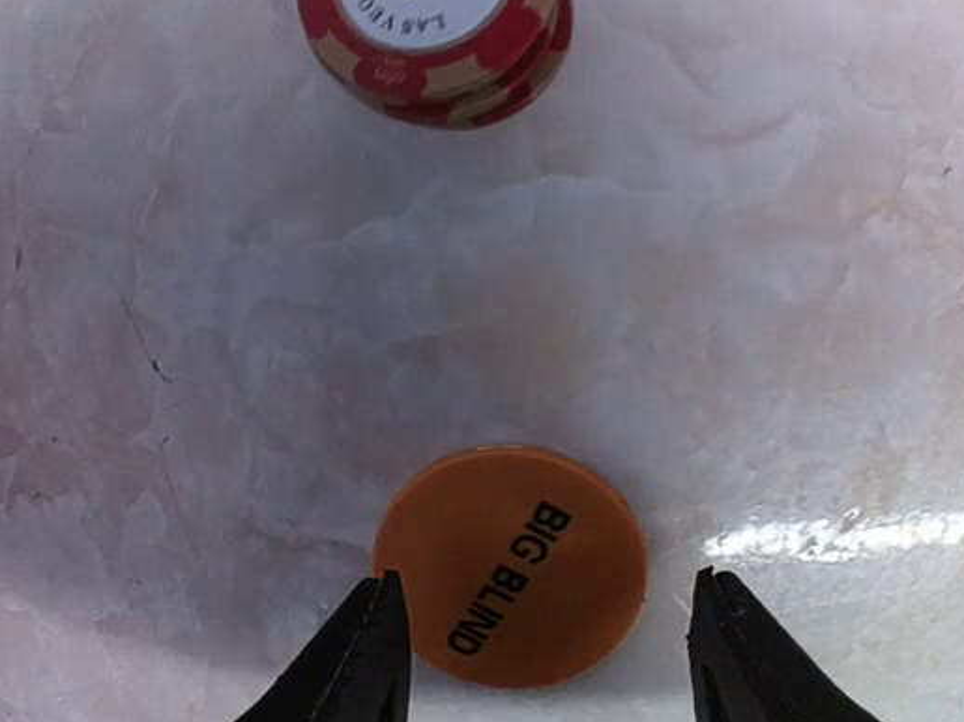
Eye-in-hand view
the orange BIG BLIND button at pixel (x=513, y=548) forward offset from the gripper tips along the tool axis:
0.6 cm
